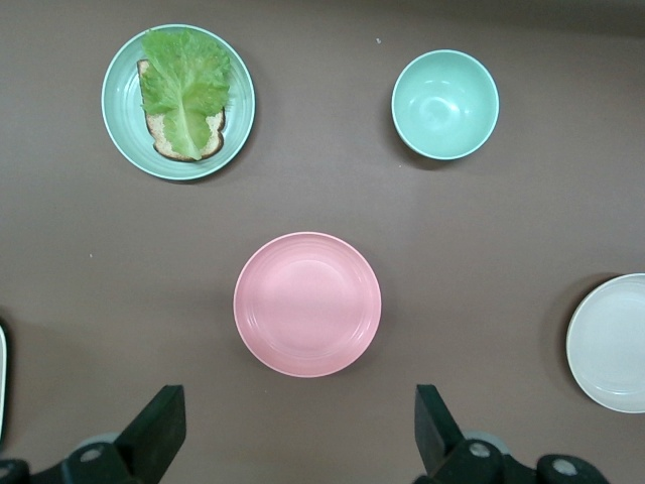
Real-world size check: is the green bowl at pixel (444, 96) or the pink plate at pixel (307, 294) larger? pink plate
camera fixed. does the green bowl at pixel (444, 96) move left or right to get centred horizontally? left
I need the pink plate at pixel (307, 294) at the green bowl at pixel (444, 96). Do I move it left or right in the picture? right
